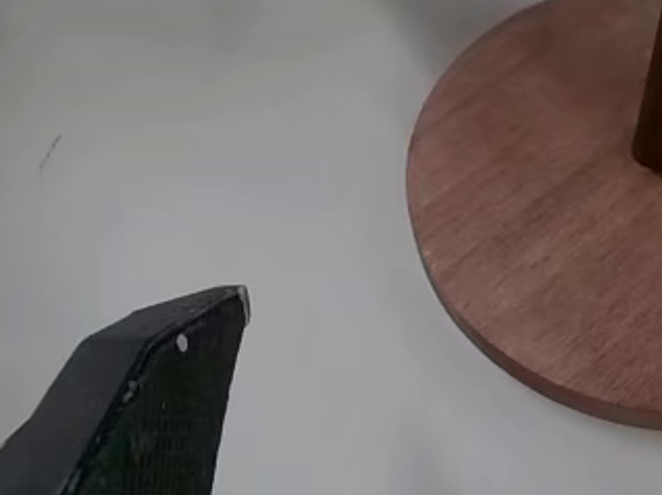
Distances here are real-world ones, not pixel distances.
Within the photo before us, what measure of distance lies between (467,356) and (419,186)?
48mm

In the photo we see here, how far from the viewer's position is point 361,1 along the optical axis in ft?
0.916

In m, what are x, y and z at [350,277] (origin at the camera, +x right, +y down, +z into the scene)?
(0.006, 0.008, 0.224)

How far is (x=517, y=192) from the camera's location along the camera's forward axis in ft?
0.697

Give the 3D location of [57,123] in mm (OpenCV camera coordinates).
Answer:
(-87, -40, 277)

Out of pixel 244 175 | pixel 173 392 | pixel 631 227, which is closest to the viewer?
pixel 173 392

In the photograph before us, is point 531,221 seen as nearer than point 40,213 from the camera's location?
Yes

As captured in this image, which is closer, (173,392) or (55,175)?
(173,392)

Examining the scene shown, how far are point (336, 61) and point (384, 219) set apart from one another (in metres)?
0.065

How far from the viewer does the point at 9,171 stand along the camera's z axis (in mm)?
271

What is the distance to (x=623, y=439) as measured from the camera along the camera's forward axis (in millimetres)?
183

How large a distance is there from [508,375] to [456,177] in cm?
5.5

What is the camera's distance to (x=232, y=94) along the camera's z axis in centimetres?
26.8

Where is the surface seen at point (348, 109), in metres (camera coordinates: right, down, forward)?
(0.006, -0.043, 0.255)

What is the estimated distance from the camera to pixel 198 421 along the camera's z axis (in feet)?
0.288

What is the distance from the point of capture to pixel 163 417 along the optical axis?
0.256 ft

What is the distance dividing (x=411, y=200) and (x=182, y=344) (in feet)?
0.467

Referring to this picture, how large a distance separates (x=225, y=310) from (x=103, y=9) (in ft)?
0.775

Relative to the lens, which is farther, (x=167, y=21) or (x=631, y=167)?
(x=167, y=21)

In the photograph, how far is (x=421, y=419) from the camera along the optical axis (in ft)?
0.649

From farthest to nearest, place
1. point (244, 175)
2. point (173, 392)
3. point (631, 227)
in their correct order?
point (244, 175) > point (631, 227) > point (173, 392)

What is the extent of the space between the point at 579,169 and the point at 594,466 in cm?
7.7

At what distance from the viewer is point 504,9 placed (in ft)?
0.867
